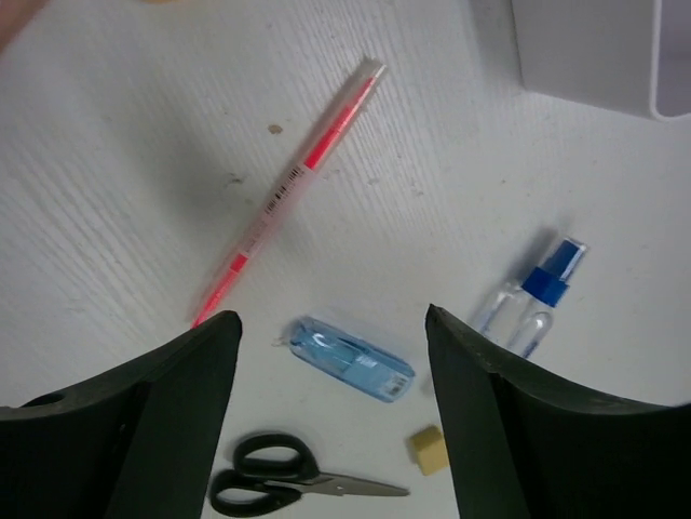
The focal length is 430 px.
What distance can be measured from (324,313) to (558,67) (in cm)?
15.7

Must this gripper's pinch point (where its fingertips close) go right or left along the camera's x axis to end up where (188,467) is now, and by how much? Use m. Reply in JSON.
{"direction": "left", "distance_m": 0.032}

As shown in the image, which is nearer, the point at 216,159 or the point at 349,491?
the point at 216,159

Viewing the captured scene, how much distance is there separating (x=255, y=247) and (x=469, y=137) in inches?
4.59

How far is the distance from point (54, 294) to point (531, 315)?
0.244 metres

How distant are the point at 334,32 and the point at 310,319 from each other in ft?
0.439

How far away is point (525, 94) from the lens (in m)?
0.210

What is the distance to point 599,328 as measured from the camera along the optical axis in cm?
32.3

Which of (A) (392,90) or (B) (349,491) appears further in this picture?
(B) (349,491)

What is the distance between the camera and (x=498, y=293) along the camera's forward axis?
266 mm

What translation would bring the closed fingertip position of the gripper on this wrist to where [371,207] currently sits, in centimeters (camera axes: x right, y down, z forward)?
(1.7, -4.6, 5.9)

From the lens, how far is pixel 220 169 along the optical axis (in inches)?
6.92

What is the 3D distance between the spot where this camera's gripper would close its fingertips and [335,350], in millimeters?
82

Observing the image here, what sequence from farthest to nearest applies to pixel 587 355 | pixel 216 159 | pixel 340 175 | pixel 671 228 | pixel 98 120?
pixel 587 355 > pixel 671 228 > pixel 340 175 > pixel 216 159 > pixel 98 120

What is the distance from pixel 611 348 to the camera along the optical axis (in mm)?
342

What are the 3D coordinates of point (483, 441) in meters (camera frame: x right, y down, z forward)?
(0.028, 0.037, 0.087)

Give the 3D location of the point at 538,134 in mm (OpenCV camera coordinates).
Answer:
(100, -67, 223)

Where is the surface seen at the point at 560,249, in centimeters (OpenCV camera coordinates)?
(12.5, -0.8, 24.8)

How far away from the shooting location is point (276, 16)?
0.158m

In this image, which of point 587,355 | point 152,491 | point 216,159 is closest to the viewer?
point 152,491

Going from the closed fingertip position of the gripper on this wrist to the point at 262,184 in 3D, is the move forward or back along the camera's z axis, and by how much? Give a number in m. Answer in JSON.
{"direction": "forward", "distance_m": 0.035}

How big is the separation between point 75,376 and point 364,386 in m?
0.144

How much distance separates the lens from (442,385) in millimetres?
124

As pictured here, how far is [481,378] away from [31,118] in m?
0.166

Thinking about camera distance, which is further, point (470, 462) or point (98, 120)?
point (98, 120)

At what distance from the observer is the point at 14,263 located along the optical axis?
16.4 centimetres

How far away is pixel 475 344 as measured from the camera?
0.344 ft
